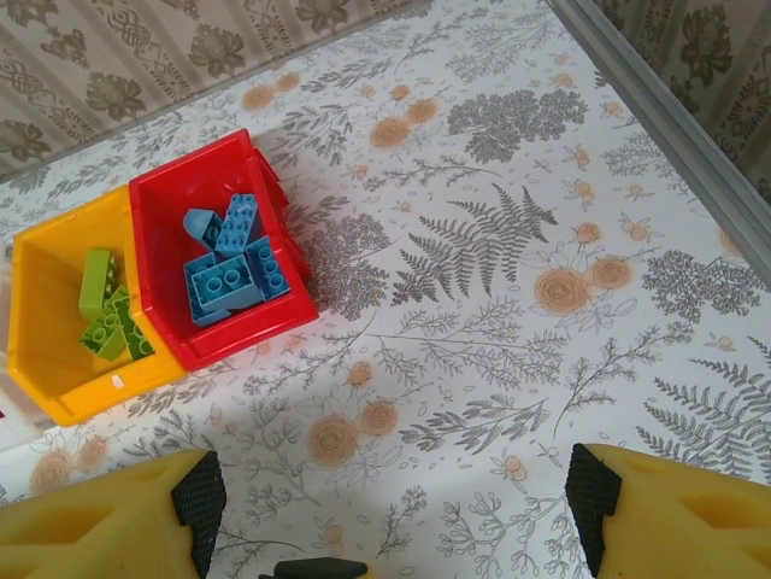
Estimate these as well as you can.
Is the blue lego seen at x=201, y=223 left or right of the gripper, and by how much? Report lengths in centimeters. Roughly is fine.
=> From here, 18cm to the left.
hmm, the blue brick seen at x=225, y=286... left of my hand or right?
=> I'd say left.
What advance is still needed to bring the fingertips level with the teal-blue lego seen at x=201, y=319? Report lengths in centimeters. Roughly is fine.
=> Around 29cm to go.
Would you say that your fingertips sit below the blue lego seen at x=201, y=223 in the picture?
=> Yes.
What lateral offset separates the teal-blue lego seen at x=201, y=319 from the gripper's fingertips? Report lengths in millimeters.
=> About 162mm to the left.
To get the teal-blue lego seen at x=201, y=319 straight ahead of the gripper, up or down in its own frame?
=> It's down.
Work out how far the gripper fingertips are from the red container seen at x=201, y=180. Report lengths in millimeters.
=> Roughly 414mm.
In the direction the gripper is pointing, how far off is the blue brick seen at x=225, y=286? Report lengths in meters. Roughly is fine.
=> The blue brick seen at x=225, y=286: 0.29m.
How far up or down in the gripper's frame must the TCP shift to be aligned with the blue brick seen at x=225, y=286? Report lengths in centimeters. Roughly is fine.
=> Move 10cm down.
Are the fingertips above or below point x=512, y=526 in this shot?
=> The fingertips appear above point x=512, y=526 in the shot.
